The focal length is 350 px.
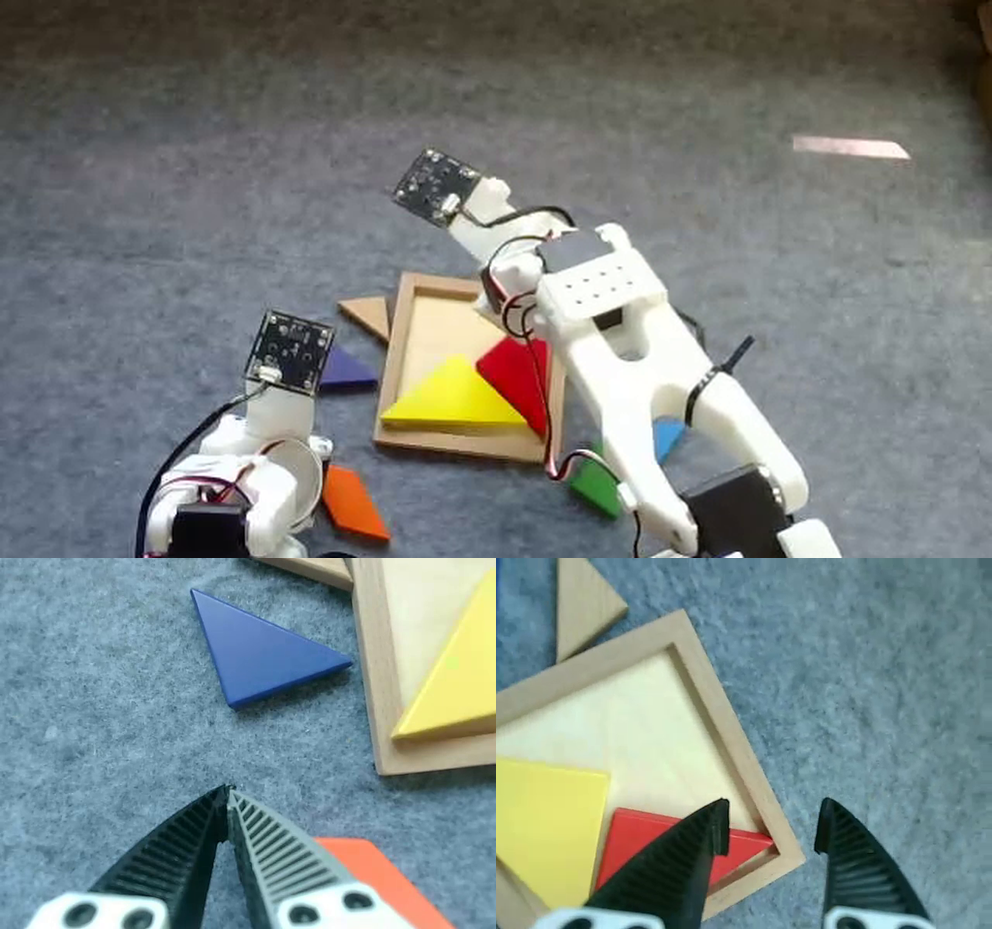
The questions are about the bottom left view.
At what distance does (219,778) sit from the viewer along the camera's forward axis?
133 millimetres

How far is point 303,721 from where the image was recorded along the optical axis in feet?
0.428

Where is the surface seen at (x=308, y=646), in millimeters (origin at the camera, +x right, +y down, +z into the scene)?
(21, -34, 122)

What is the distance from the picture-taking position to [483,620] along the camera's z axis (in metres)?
0.114

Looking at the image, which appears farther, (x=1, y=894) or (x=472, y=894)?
(x=1, y=894)

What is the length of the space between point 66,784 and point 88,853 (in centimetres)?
2.9

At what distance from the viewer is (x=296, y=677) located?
123 mm

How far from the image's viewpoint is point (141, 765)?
0.450 feet

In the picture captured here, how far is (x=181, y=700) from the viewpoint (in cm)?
13.7

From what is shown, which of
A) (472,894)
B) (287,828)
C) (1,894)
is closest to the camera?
(287,828)

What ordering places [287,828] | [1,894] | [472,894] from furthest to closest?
[1,894] → [472,894] → [287,828]

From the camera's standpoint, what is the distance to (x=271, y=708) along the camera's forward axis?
132mm

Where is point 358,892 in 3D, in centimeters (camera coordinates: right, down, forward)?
(2.4, 3.2, 7.5)

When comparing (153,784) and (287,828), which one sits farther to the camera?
(153,784)

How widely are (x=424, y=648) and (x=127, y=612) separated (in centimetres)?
11.3

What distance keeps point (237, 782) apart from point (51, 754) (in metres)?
0.077

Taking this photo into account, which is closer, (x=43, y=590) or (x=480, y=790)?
(x=480, y=790)

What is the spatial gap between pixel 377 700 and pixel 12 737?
143mm

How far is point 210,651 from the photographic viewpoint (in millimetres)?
127

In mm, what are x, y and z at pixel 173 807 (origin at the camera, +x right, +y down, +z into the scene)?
(-28, 25, 135)

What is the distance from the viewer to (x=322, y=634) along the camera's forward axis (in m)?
0.132
